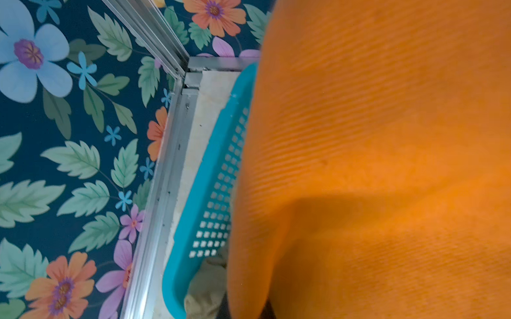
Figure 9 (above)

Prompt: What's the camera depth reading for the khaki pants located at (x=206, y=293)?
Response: 18.9 centimeters

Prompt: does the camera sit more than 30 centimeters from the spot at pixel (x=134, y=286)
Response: Yes

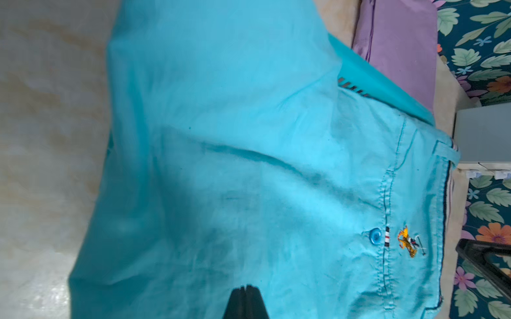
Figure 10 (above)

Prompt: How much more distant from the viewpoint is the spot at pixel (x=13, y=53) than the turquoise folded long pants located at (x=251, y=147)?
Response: 2.6 centimeters

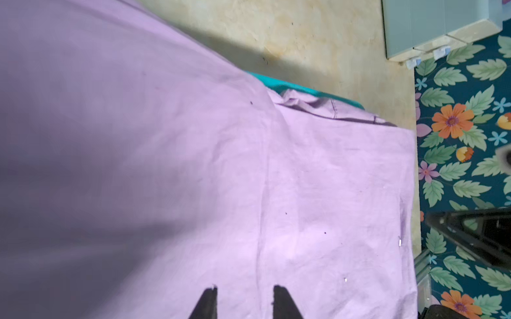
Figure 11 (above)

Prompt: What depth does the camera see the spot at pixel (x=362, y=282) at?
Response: 20.6 centimeters

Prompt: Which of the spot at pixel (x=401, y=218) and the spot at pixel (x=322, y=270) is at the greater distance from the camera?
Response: The spot at pixel (x=401, y=218)

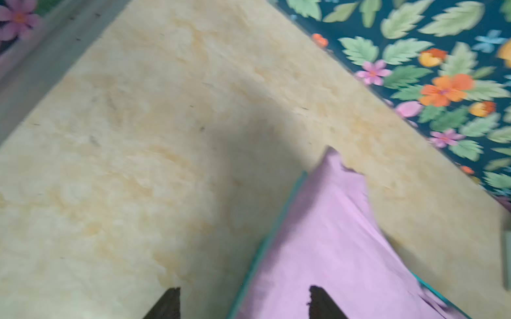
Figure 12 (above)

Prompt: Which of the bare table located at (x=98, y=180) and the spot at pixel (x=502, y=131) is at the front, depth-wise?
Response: The bare table located at (x=98, y=180)

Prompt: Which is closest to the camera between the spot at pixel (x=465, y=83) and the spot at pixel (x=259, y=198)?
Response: The spot at pixel (x=259, y=198)

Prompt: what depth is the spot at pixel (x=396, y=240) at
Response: 39.8 centimeters

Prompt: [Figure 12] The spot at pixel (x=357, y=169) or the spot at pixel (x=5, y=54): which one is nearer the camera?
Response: The spot at pixel (x=5, y=54)

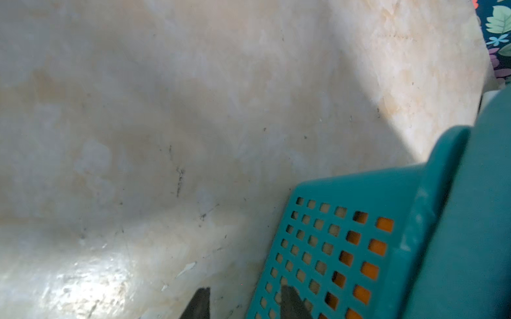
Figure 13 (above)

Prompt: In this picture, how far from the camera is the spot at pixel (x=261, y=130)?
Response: 16.2 centimeters

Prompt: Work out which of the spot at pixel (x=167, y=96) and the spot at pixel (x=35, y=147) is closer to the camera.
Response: The spot at pixel (x=35, y=147)

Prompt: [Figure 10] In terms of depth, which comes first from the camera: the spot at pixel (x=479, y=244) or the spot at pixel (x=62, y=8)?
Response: The spot at pixel (x=62, y=8)

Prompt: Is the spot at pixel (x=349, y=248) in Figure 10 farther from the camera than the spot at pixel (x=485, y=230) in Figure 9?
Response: Yes

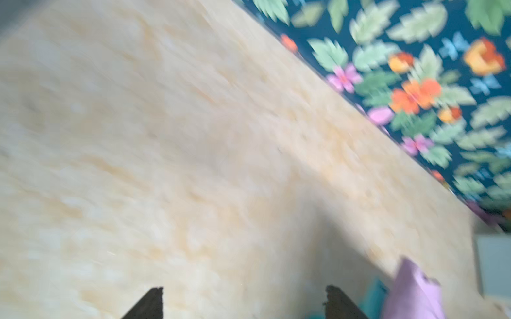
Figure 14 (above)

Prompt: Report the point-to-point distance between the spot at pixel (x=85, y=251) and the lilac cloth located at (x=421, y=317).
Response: 32.6 centimeters

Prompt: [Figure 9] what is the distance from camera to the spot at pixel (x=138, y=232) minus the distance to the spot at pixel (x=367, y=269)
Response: 30.5 centimeters

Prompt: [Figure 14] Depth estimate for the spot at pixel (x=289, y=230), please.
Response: 30.8 centimeters

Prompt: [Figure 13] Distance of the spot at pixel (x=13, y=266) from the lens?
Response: 9.1 centimeters

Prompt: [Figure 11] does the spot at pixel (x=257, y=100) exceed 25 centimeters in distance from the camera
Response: No

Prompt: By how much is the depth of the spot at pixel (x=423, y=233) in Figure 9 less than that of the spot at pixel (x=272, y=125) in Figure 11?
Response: 7.1 centimeters

